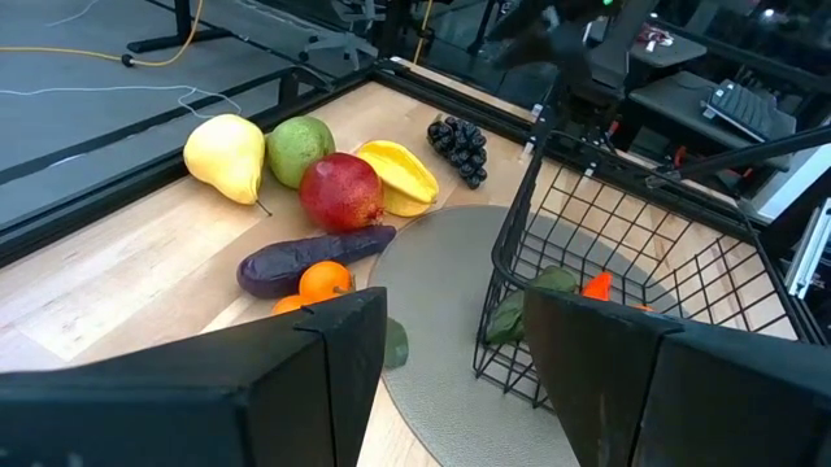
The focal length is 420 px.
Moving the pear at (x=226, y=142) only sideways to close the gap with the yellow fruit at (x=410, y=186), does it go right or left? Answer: right
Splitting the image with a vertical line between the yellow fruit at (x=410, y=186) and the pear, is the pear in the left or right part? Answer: left
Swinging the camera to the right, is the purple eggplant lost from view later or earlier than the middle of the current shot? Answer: earlier
